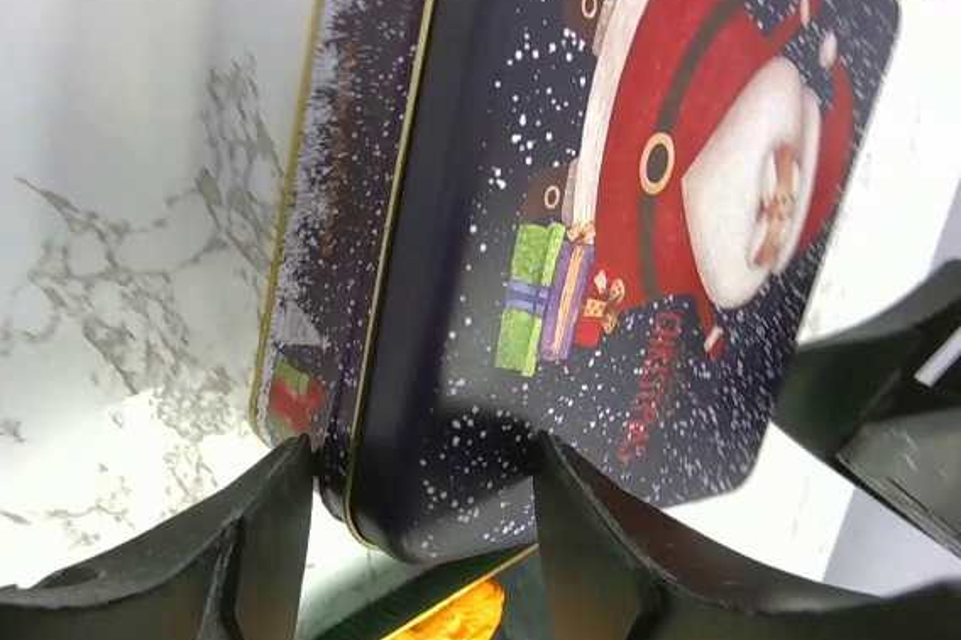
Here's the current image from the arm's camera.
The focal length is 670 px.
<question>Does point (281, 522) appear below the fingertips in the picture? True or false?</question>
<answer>True.</answer>
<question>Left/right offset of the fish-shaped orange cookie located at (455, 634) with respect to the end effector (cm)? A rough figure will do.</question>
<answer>My estimate is 1 centimetre right.</answer>
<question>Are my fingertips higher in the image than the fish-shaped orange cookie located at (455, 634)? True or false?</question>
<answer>True.</answer>
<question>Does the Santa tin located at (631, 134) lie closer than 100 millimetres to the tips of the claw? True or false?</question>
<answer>True.</answer>
